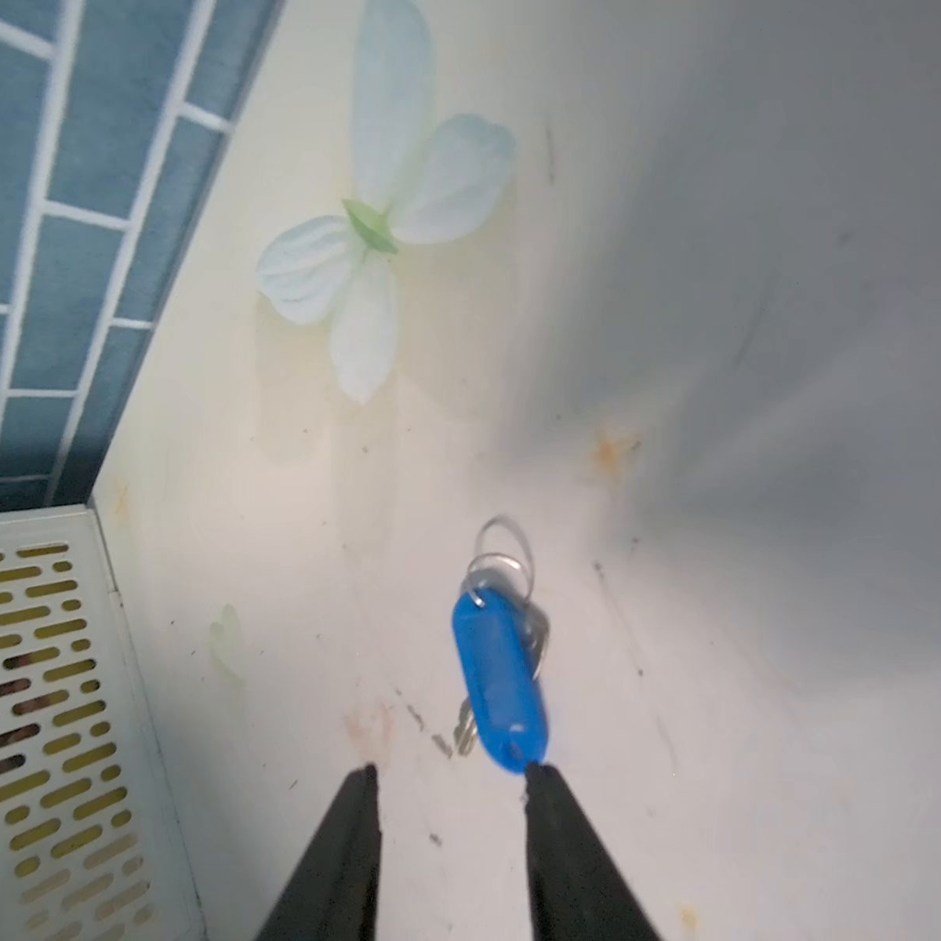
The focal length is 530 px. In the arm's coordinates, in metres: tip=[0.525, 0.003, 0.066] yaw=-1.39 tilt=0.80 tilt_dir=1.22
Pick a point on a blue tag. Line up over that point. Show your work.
Blue tag: at (495, 664)
Going straight down, the gripper lands at: (581, 687)
Offset right in the picture ≈ -0.022 m
Offset up in the picture ≈ 0.001 m
Picture right, in the arm's axes = (cos(yaw), sin(yaw)) = (cos(-1.39), sin(-1.39)) = (0.180, -0.984)
Picture up, in the arm's axes = (-sin(yaw), cos(yaw)) = (0.984, 0.180)
Move = offset right · picture right + offset up · picture up = -0.022 · (0.180, -0.984) + 0.001 · (0.984, 0.180) = (-0.003, 0.022) m
New position = tip + move = (0.525, 0.003) + (-0.003, 0.022) = (0.522, 0.025) m
Distance to move = √((-0.003)² + 0.022²) = 0.022 m
Lined up already (within 0.02 m)? 0.022 ≥ 0.02, so no
